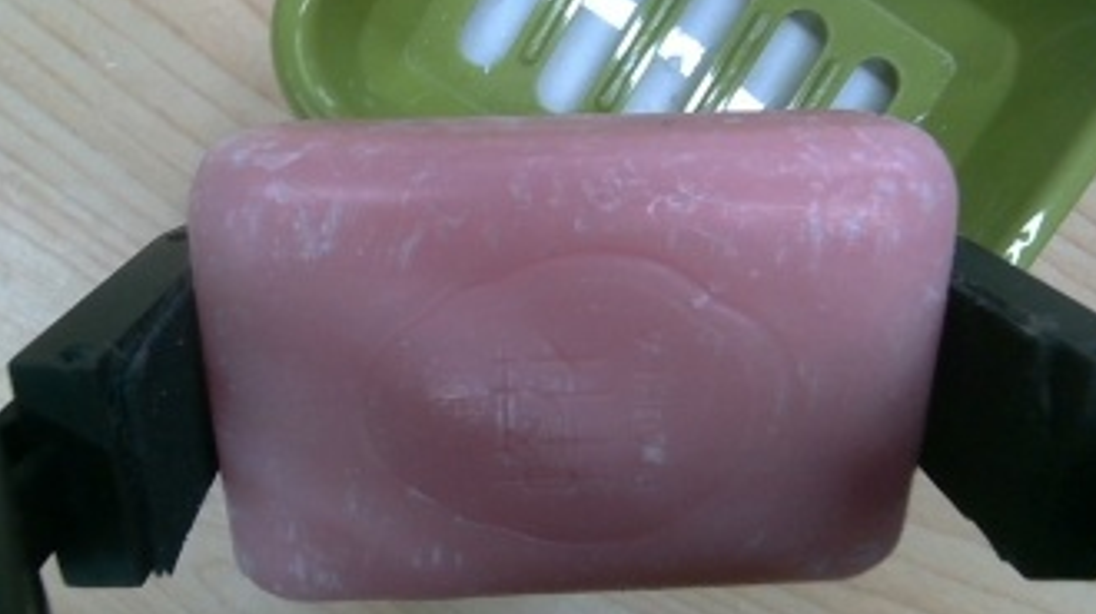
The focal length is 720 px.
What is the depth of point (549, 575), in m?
0.08
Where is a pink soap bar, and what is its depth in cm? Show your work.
Pixel: (569, 326)
Edge pixels: (207, 364), (934, 347)
Apparent size = √((934 − 207)² + (364 − 347)²) = 727 px
True size ≈ 7.3 cm
Distance = focal length × true size ÷ apparent size = 720 × 7.3 ÷ 727 = 7.2 cm
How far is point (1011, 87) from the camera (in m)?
0.13
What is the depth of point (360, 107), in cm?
12.0
